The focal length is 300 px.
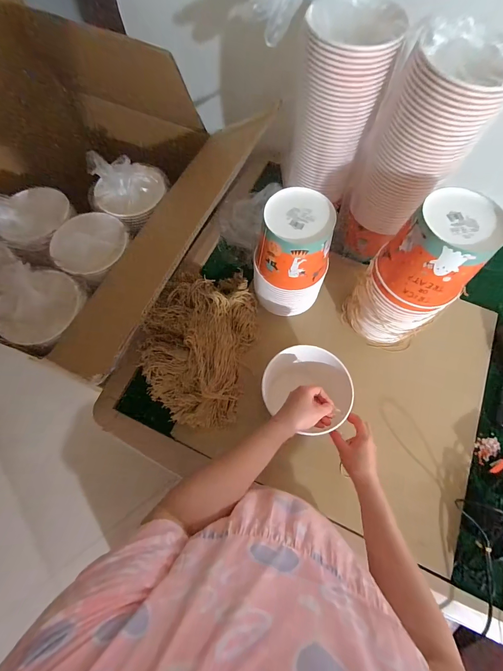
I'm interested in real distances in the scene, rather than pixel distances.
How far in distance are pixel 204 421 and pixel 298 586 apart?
0.374 m

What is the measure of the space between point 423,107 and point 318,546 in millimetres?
653

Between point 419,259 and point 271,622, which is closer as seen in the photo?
point 271,622

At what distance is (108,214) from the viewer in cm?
67.4

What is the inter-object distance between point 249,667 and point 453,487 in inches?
22.87

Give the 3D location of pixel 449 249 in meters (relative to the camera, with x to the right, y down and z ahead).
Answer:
(0.293, -0.127, 0.445)

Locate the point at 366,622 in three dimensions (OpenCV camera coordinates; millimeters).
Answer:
(109, 272, 286)

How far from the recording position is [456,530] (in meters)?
0.587

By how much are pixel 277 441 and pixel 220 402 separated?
21.0cm

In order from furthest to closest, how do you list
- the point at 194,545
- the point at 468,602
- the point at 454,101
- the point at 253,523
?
the point at 468,602, the point at 454,101, the point at 253,523, the point at 194,545

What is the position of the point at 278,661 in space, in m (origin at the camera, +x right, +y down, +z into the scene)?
(0.020, 0.242, 0.223)

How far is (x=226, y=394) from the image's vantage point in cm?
64.7

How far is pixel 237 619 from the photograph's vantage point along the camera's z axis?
24.3 cm

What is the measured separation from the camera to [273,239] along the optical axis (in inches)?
21.41

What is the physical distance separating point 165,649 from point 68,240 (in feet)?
2.198

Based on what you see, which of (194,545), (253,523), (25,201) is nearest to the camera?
(194,545)

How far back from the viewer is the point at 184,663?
20.4cm

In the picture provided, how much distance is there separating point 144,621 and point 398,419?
61.2cm

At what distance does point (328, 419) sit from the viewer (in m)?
0.536

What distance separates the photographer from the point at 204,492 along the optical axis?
0.415m

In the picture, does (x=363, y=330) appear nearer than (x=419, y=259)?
No

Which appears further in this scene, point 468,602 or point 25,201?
point 25,201

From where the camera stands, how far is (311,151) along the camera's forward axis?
637 millimetres
